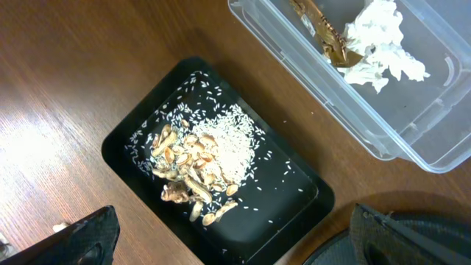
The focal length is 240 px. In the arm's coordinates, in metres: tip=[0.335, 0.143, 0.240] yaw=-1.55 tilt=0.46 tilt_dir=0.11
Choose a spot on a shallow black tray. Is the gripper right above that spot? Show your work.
Shallow black tray: at (244, 239)
Spot straight below the gripper: (243, 158)
Offset right in the picture ≈ 0.002 m
Offset up in the picture ≈ -0.118 m
Picture right, in the arm's axes = (cos(yaw), sin(yaw)) = (cos(-1.55), sin(-1.55)) = (0.021, -1.000)
Picture up, in the arm's axes = (-sin(yaw), cos(yaw)) = (1.000, 0.021)
Move = offset right × picture right + offset up × picture up = 0.002 × (0.021, -1.000) + (-0.118) × (1.000, 0.021) = (-0.118, -0.004) m
New position = tip + move = (0.335, 0.143) + (-0.118, -0.004) = (0.217, 0.139) m
Length of the move = √((-0.118)² + (-0.004)²) = 0.118 m
Lined up (within 0.02 m)? 0.118 ≥ 0.02, so no
